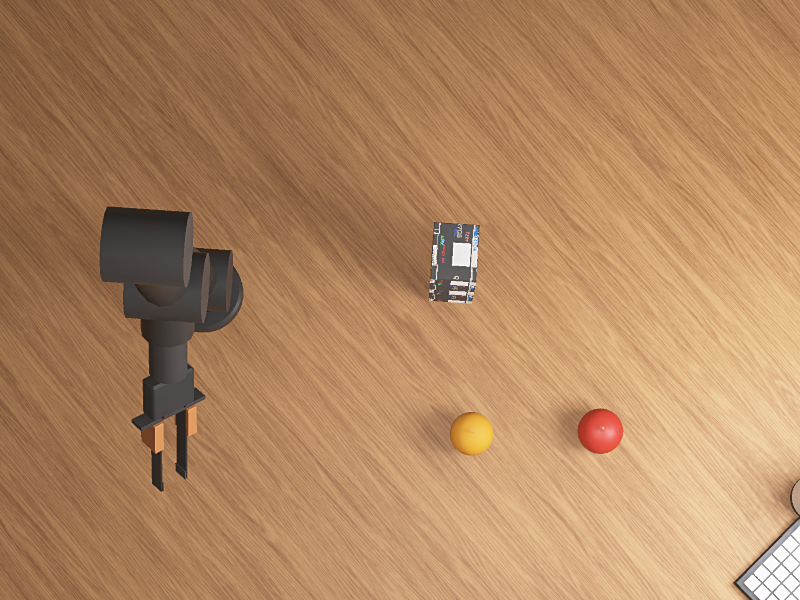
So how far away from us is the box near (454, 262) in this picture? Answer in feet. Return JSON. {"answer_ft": 9.2}
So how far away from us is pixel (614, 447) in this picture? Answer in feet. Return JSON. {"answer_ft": 9.6}
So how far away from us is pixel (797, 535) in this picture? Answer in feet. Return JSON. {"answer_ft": 9.6}
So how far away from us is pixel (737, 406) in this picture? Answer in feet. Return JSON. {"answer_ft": 9.8}
